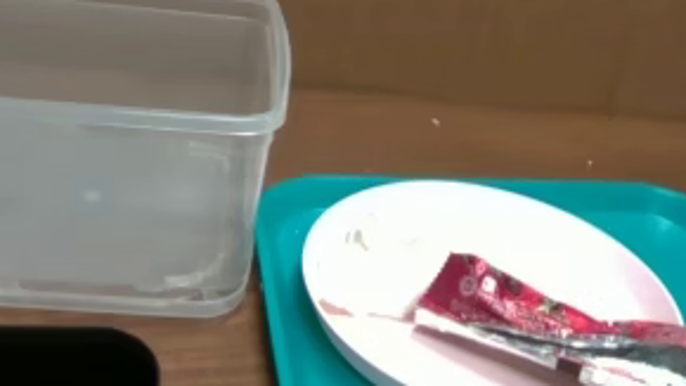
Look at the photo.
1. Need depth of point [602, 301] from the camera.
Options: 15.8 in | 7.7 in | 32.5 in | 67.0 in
15.8 in
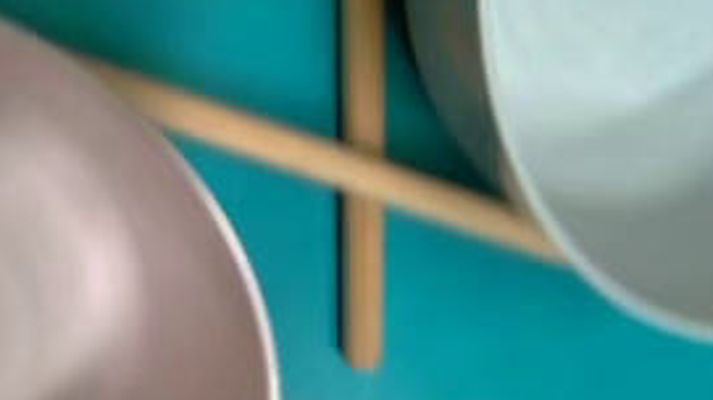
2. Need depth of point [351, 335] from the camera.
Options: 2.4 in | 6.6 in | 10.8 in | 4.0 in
6.6 in
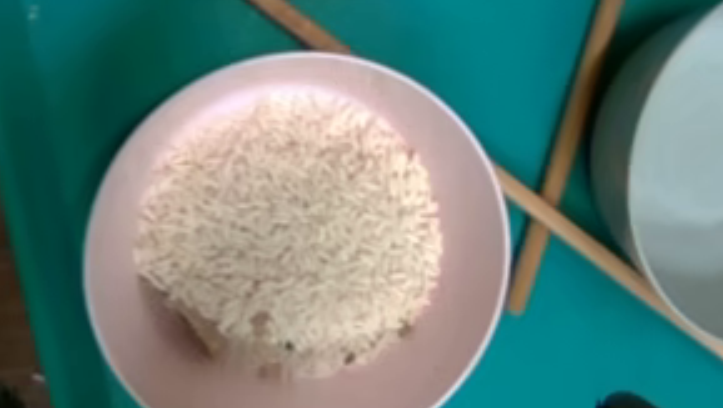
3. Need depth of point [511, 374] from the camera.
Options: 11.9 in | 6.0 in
11.9 in
